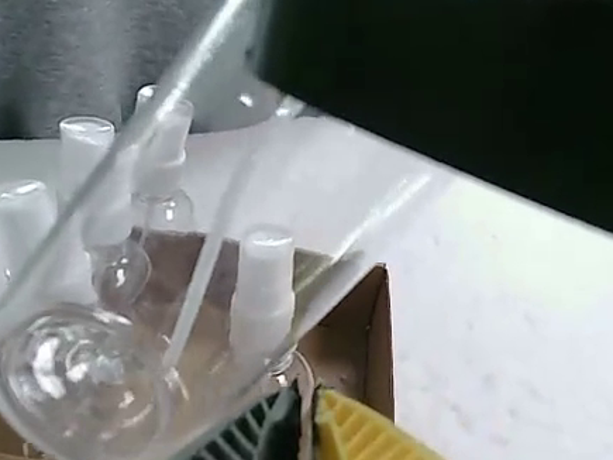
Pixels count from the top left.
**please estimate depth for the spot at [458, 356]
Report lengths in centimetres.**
The spot at [458, 356] sits about 35.8 cm away.

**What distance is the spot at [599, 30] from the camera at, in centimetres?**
The camera is 6.3 cm from the spot at [599, 30].

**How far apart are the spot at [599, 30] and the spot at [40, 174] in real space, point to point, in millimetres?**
approx 460 mm

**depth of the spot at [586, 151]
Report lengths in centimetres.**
6.7 cm from the camera.

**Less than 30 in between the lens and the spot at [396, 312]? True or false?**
true

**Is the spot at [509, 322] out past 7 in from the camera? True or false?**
true

